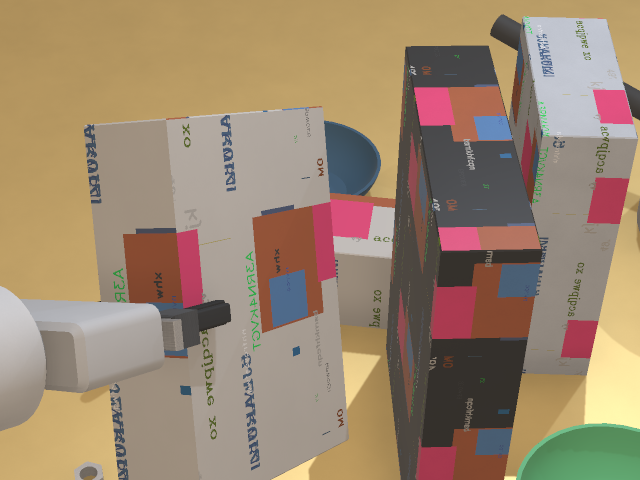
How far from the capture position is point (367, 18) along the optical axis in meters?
1.36

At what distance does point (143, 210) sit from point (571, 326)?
394 mm

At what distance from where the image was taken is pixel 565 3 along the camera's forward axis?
4.565 feet

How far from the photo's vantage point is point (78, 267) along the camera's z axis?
105.6cm

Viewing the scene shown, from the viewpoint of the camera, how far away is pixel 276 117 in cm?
73.8

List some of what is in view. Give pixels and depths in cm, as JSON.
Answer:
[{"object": "box", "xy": [458, 269], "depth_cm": 66.5}]

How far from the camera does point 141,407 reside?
687 millimetres

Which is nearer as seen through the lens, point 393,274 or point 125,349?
point 125,349

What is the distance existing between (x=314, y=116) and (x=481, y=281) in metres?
0.17

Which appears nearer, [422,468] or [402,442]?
[422,468]

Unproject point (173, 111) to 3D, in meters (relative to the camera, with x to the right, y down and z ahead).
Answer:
(-0.143, -0.125, 1.228)

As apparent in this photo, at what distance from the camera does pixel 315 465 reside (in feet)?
2.95

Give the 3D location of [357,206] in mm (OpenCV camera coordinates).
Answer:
(30, -27, 999)

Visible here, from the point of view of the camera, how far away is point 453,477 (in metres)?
0.78

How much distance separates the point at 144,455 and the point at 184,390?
0.05 metres

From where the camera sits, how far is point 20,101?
1238 mm

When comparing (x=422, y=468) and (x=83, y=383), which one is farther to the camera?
(x=422, y=468)

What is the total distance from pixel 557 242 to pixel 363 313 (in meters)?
0.18
